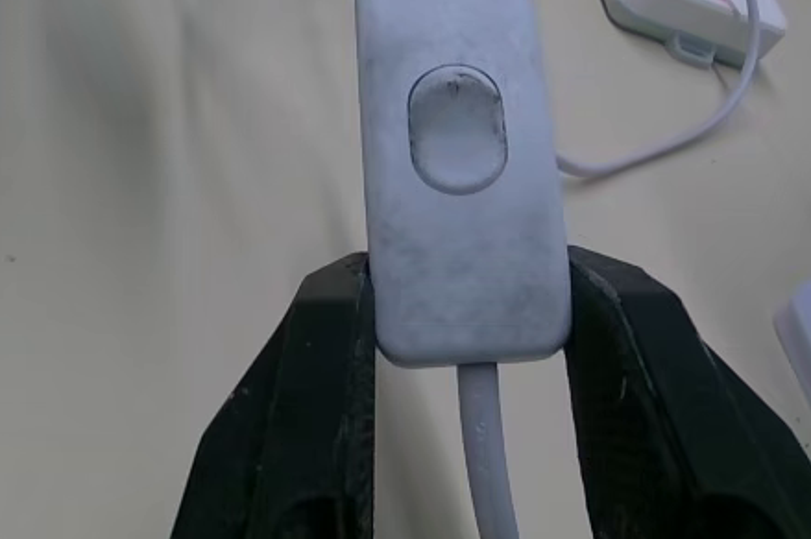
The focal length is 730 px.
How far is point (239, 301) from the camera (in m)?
0.172
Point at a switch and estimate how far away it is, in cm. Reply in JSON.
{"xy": [460, 157], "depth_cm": 8.9}
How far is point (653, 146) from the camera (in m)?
0.274
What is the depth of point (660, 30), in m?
0.320
